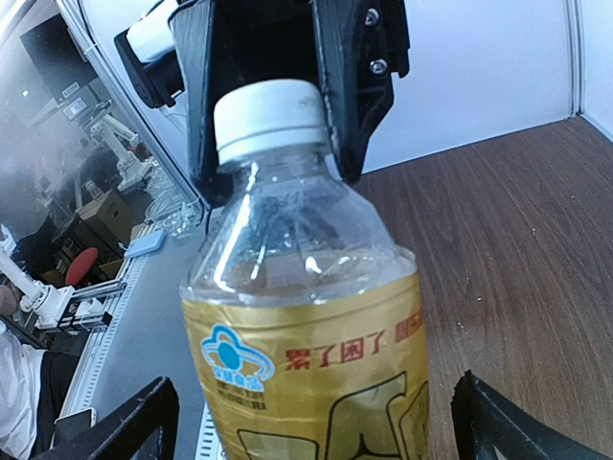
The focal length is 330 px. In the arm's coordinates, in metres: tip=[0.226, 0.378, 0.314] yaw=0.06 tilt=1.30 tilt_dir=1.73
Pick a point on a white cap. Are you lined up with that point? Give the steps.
White cap: pixel (264, 115)
Going straight down, the gripper lands at: (316, 402)
Gap right in the image ≈ 0.016 m (measured parallel to the ground, though from here the point appears left of the landing spot)
Gap up in the image ≈ 0.035 m
Image right, in the arm's axes = (cos(yaw), sin(yaw)) = (cos(0.06), sin(0.06)) = (0.998, 0.060)
Image up, in the arm's axes = (-sin(yaw), cos(yaw)) = (-0.060, 0.998)
Move = gap right · image right + gap up · image up = 0.016 · (0.998, 0.060) + 0.035 · (-0.060, 0.998) = (0.014, 0.036) m
Goal = tip + move = (0.226, 0.378) + (0.014, 0.036) = (0.240, 0.414) m
Length of the move = √(0.014² + 0.036²) = 0.039 m
Lined up (within 0.02 m)? 0.039 ≥ 0.02, so no
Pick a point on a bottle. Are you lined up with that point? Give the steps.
Bottle: pixel (301, 294)
Going straight down, the gripper lands at: (316, 402)
Gap right in the image ≈ 0.016 m (measured parallel to the ground, though from here the point appears left of the landing spot)
Gap up in the image ≈ 0.002 m
Image right, in the arm's axes = (cos(yaw), sin(yaw)) = (cos(0.06), sin(0.06)) = (0.998, 0.060)
Image up, in the arm's axes = (-sin(yaw), cos(yaw)) = (-0.060, 0.998)
Move = gap right · image right + gap up · image up = 0.016 · (0.998, 0.060) + 0.002 · (-0.060, 0.998) = (0.016, 0.003) m
Goal = tip + move = (0.226, 0.378) + (0.016, 0.003) = (0.242, 0.381) m
Length of the move = √(0.016² + 0.003²) = 0.016 m
Lined up (within 0.02 m)? 0.016 < 0.02, so yes
